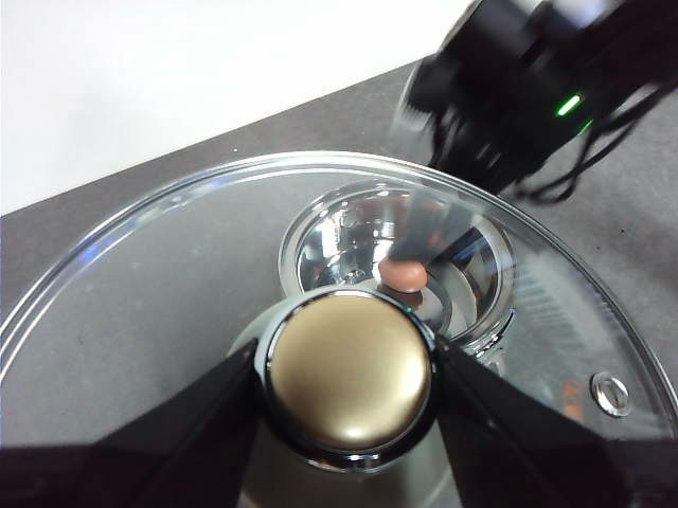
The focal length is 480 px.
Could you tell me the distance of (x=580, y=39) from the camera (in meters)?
0.278

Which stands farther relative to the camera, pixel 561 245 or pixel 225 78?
pixel 225 78

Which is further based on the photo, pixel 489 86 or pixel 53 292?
pixel 489 86

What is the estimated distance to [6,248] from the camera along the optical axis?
680mm

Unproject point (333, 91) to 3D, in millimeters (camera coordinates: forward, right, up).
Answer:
(922, -26, 313)

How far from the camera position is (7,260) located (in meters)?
0.664

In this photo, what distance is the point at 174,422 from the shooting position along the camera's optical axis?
0.281ft

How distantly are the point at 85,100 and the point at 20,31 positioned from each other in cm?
11.5

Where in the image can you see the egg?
(403, 273)

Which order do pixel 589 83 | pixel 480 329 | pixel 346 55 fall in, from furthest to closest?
pixel 346 55, pixel 480 329, pixel 589 83

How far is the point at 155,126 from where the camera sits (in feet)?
2.503

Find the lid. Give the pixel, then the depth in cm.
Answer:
[160, 307], 59.9 cm

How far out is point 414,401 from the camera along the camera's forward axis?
10.0 centimetres

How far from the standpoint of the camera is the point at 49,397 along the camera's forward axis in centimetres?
53.5

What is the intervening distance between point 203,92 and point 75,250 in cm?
65.2

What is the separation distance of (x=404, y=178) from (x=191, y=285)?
450 millimetres

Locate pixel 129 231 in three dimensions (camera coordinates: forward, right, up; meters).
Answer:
(0.200, -0.090, 0.010)

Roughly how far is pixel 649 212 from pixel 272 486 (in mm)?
746

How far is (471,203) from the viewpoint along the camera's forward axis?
0.770 feet
